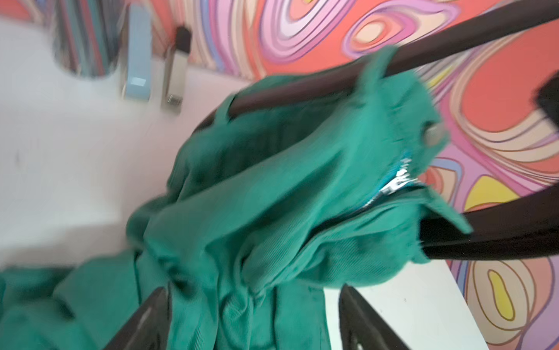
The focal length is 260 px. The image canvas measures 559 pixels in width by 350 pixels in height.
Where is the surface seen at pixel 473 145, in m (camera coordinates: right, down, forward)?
(0.471, -0.071, 0.689)

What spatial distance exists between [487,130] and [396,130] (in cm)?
68.5

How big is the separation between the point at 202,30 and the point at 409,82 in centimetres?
44.7

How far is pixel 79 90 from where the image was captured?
13.16 inches

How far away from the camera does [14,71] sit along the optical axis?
0.30 metres

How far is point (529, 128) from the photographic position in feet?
2.01

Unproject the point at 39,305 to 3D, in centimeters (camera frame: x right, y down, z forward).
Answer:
(-19.6, 9.9, 19.9)

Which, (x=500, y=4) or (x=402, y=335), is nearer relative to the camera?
(x=402, y=335)

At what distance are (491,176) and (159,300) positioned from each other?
2.561 ft

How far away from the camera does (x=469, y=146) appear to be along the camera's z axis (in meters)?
0.70

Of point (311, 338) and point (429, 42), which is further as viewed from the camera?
point (311, 338)

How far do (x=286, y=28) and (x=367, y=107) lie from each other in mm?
470

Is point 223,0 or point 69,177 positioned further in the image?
point 223,0

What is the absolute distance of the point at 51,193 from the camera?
270 millimetres

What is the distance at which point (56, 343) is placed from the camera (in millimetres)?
192

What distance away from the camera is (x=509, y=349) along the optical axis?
64.2 cm

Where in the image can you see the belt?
(483, 31)

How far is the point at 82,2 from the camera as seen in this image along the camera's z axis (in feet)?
0.86
